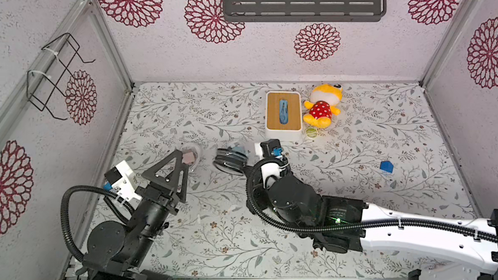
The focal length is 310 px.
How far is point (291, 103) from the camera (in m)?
1.11
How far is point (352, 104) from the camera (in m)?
1.18
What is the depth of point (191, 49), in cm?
115.5
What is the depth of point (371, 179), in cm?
97.7
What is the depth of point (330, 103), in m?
1.10
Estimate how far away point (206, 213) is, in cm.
90.7
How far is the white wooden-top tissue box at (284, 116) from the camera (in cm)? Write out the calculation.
True span ~ 12.8 cm
Endpoints: (265, 116), (302, 116)
Span in the image = 302 - 265 = 37 px
Depth = focal length * true span / span in the image = 310 * 12.8 / 37 = 107.2 cm
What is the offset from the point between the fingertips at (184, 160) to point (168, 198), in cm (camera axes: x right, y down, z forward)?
-0.7, 5.5, -8.8
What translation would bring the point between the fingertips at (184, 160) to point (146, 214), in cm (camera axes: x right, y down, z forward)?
-4.9, 8.6, -7.8
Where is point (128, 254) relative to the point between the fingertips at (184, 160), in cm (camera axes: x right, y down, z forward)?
-5.5, 13.1, -13.8
